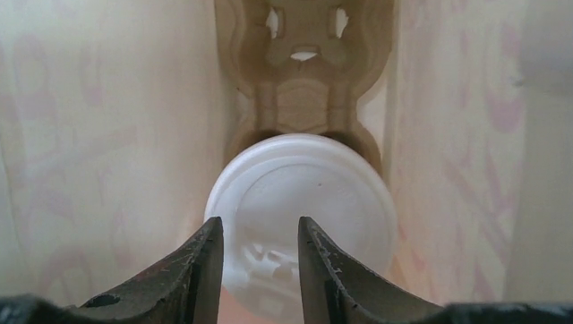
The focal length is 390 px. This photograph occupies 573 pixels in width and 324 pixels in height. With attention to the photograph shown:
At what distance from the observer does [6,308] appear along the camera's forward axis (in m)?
0.03

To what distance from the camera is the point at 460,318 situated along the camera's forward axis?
34mm

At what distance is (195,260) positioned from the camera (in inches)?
3.85

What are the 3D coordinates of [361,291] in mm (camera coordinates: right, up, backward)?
(16, -27, -81)

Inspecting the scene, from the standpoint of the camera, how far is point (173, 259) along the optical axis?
0.326 ft

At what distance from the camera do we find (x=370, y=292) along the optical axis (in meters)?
0.08

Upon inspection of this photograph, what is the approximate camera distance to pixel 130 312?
0.06m

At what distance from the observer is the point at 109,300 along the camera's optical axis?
2.82 inches

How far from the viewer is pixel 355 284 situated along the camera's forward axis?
8.5cm

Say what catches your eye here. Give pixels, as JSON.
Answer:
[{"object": "brown cardboard carrier", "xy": [304, 45]}, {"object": "round white lid", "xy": [312, 196]}, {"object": "cream paper bag", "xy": [70, 133]}]
